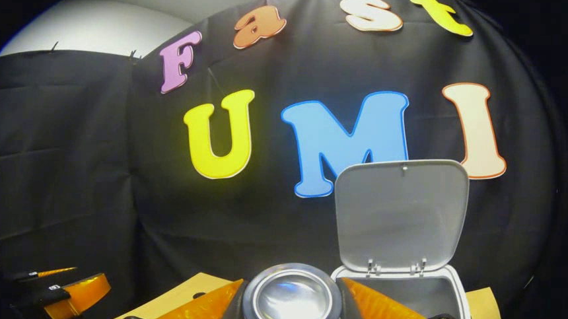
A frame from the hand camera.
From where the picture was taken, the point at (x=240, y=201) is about 62 cm away.
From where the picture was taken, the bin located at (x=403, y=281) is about 23 cm away.
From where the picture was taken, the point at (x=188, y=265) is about 69 cm away.
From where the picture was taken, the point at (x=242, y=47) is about 63 cm away.
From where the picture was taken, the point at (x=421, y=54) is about 43 cm away.
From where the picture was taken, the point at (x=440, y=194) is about 22 cm away.
